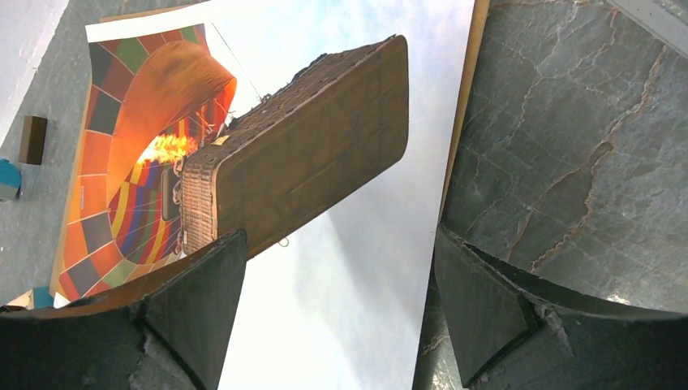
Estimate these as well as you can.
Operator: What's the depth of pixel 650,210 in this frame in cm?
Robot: Pixel 650,210 is at a depth of 12.5 cm.
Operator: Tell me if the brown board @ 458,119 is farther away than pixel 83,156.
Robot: no
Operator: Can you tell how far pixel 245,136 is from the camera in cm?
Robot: Seen from the camera, pixel 245,136 lies at a depth of 14.7 cm.
